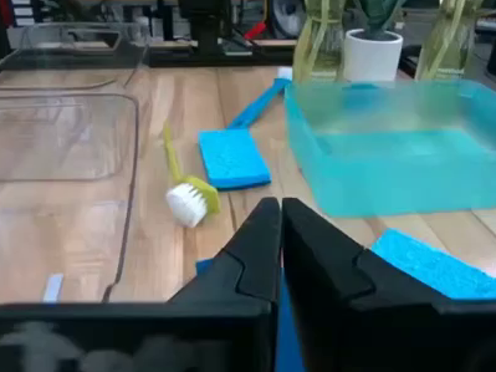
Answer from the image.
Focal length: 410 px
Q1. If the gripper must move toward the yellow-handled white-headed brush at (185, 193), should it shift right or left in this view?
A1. left

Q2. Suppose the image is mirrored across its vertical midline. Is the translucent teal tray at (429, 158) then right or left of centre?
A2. left

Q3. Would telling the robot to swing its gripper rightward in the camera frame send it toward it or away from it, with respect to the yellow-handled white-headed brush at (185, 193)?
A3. away from it

